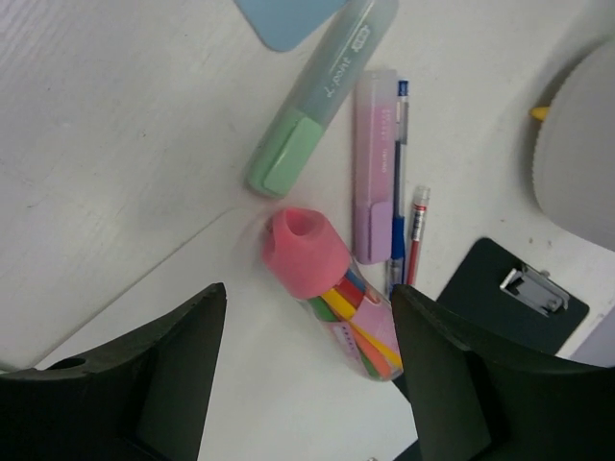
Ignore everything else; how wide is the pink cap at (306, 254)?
It's about 49 millimeters across.

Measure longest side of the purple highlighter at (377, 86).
It measures roughly 113 millimeters.

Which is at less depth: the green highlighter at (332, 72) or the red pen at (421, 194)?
It's the green highlighter.

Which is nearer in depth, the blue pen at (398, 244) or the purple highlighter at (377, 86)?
Looks like the purple highlighter.

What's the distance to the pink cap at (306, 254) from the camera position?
Roughly 191 millimeters from the viewpoint.

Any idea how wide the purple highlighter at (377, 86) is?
Best guess: 23 millimeters.

